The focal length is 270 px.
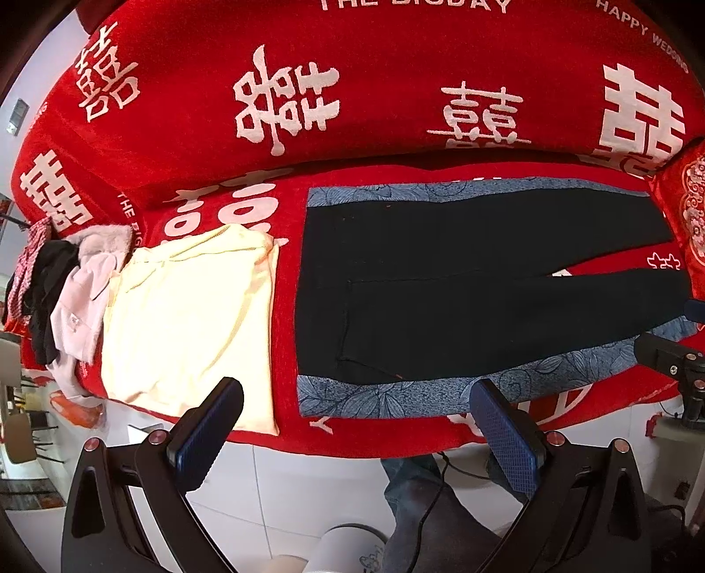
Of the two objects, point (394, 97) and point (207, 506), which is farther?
point (207, 506)

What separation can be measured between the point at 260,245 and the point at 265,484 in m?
0.859

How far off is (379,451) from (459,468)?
0.569 m

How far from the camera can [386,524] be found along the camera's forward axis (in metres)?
0.681

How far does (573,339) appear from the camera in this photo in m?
0.295

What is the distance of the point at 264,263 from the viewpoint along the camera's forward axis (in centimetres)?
41.1

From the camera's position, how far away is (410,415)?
1.038ft

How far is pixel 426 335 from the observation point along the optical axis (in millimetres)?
339

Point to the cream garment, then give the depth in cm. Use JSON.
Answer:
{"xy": [185, 318], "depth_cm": 41.9}

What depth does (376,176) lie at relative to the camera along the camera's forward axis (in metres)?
0.456

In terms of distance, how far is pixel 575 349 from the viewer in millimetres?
291

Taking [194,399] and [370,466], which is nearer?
[194,399]

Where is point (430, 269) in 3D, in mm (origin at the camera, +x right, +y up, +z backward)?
(105, 43, -370)

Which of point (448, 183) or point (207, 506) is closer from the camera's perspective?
point (448, 183)

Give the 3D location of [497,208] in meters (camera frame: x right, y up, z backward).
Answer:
(0.233, 0.151, -0.387)

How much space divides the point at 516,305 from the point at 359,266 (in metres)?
0.229

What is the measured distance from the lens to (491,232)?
376mm

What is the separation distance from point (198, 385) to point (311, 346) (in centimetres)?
22.2
